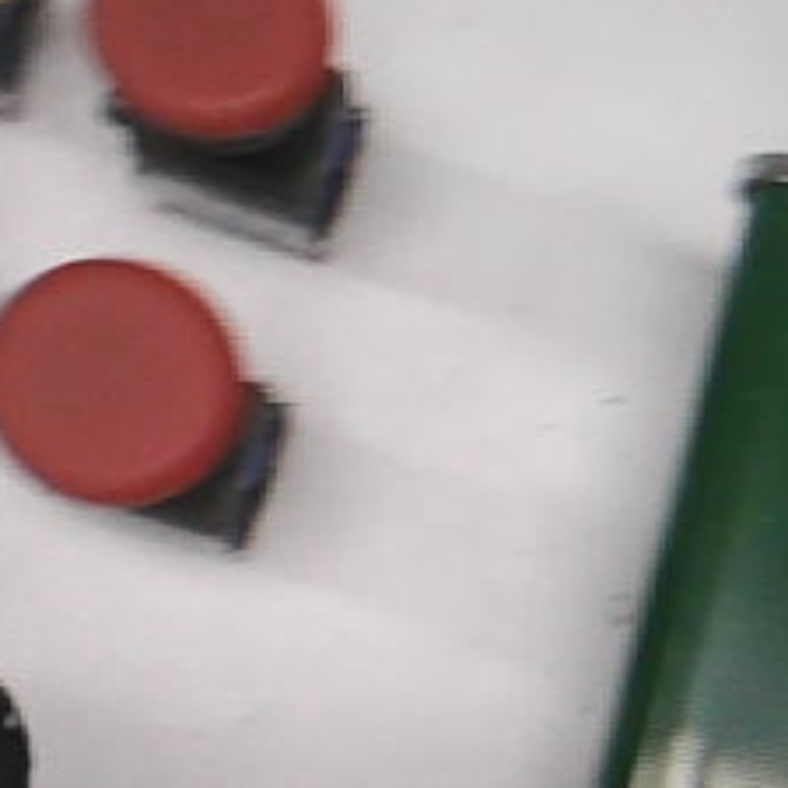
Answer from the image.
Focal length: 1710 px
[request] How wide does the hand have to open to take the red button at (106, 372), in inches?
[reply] 1.4
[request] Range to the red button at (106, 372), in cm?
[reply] 25.2
